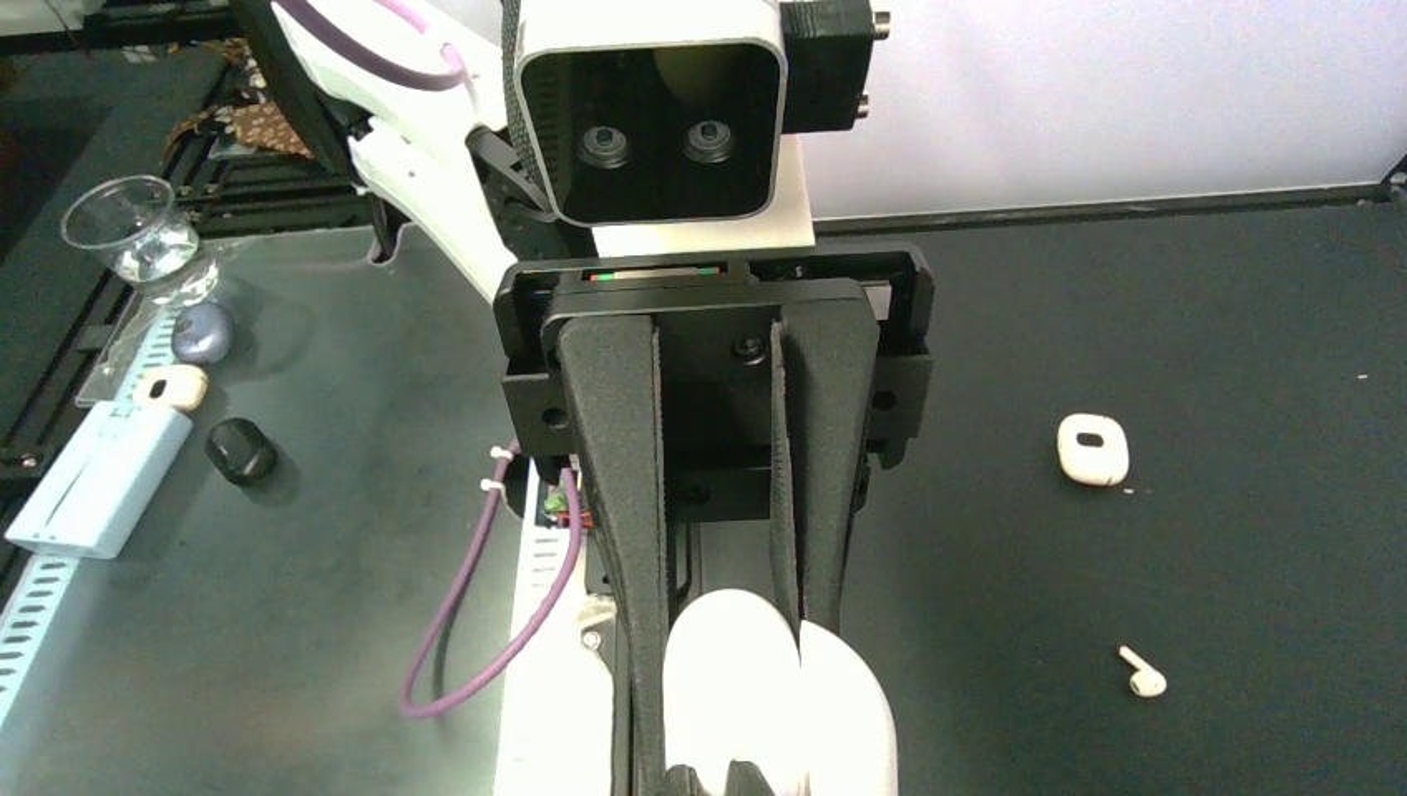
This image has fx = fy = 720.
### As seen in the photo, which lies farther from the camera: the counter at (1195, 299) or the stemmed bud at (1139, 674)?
counter

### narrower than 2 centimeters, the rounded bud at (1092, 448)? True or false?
false

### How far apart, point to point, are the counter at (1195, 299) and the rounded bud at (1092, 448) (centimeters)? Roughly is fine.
21

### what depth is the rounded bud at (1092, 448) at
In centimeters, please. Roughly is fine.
51

